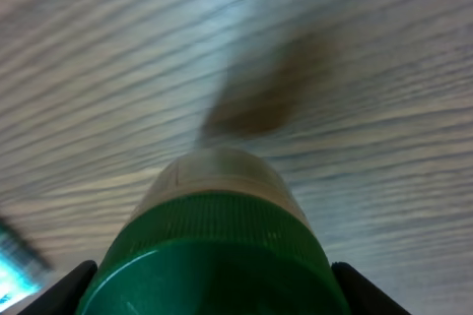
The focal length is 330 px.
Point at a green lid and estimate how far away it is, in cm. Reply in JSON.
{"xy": [214, 275], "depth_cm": 7.2}
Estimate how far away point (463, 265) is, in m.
0.21
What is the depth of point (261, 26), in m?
0.17
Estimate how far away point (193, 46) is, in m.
0.18
